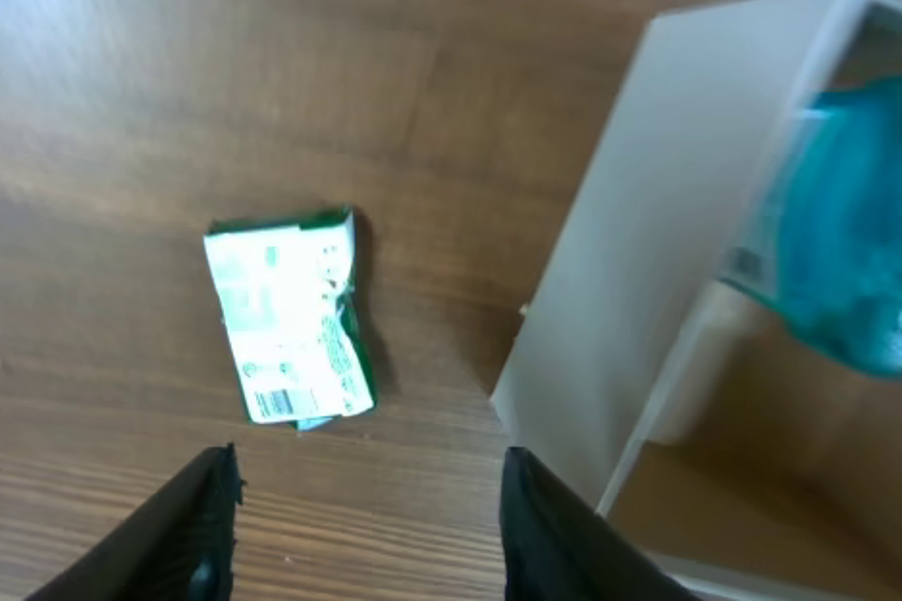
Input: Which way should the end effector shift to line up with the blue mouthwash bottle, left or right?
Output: right
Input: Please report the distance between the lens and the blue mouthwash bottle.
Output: 6.0 inches
